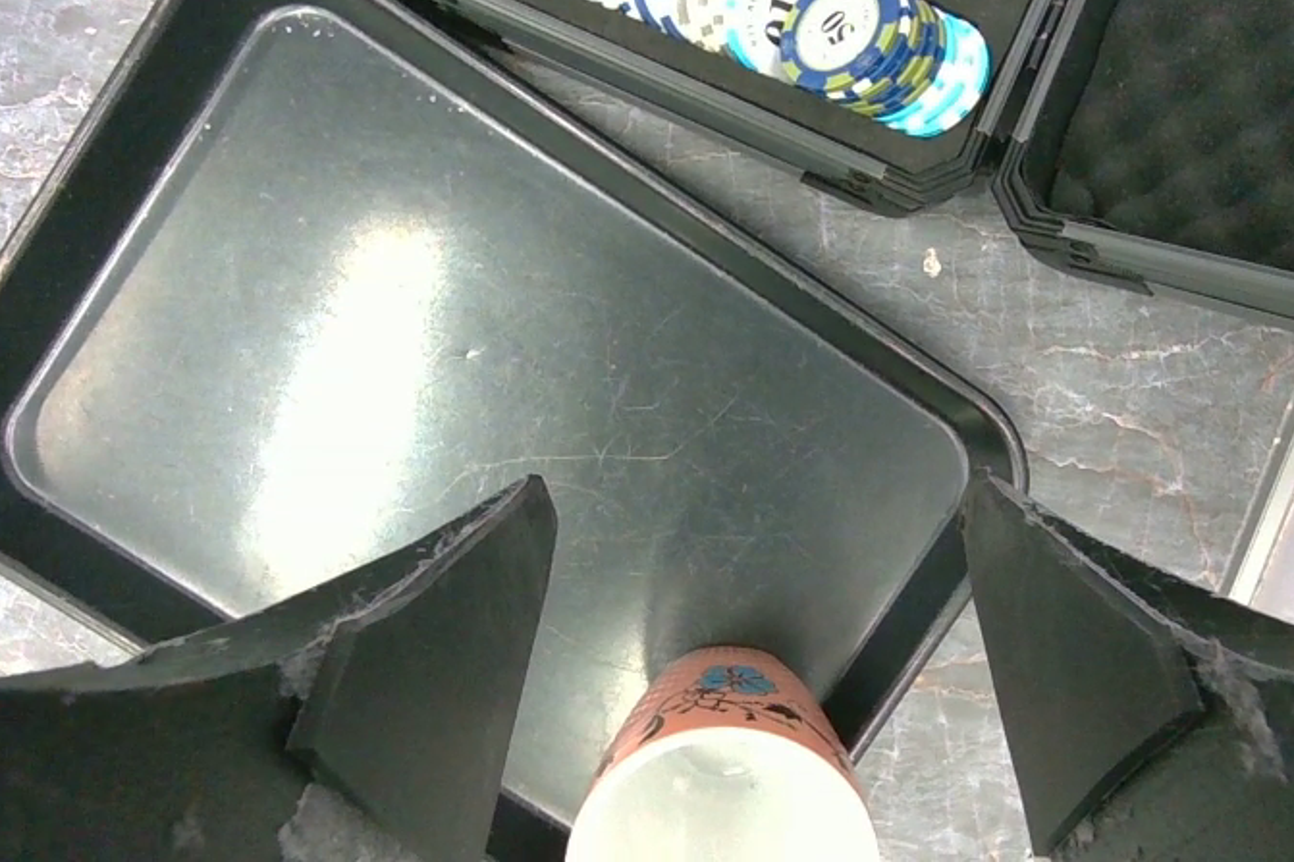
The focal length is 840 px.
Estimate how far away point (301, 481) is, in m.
0.309
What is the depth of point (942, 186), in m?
0.259
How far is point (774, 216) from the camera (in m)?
0.309
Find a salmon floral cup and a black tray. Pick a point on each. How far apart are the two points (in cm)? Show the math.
Salmon floral cup: at (726, 783), depth: about 23.1 cm
Black tray: at (357, 301), depth: about 30.7 cm
Gap across the image: about 20.0 cm
Depth gap = 30.7 - 23.1 = 7.6 cm
Total distance = sqrt(gap across the image^2 + depth gap^2) = sqrt(20.0^2 + 7.6^2) = 21.4 cm
